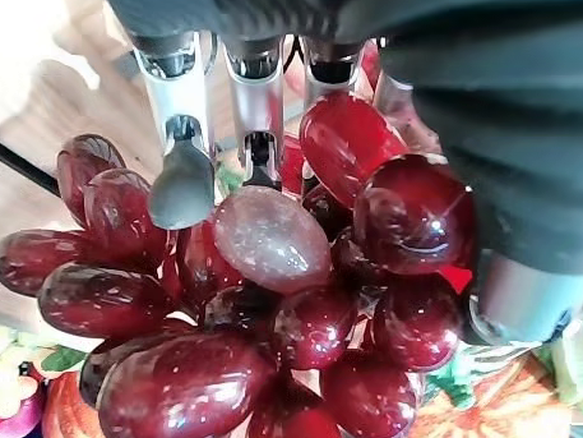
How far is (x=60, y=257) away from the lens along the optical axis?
3.97 inches

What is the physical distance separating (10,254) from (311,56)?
0.099m

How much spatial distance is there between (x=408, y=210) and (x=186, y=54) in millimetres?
67

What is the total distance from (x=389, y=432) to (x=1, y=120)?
0.624 ft

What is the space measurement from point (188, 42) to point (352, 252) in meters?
0.064

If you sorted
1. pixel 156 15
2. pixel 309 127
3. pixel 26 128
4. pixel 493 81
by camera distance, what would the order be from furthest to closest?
pixel 26 128, pixel 309 127, pixel 156 15, pixel 493 81

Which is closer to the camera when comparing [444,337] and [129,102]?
[444,337]

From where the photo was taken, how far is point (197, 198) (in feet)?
0.321

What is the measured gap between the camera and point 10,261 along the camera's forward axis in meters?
0.099

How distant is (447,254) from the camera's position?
0.256 feet

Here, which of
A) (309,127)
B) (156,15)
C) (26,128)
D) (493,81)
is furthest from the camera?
(26,128)

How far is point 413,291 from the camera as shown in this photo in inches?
3.41

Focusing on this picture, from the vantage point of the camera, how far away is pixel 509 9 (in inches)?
1.80

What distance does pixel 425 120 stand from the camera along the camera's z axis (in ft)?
0.220

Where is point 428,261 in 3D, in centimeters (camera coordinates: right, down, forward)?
(2.7, 0.8, 7.9)

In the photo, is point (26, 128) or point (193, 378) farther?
point (26, 128)

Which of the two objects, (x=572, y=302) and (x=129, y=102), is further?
(x=129, y=102)

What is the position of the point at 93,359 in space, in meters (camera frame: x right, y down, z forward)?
(-0.046, 0.033, 0.093)

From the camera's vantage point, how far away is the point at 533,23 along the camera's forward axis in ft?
0.146

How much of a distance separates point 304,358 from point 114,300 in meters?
0.046

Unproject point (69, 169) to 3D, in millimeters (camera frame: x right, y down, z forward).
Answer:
(-66, -15, 121)

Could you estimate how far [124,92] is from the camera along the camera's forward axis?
234 mm
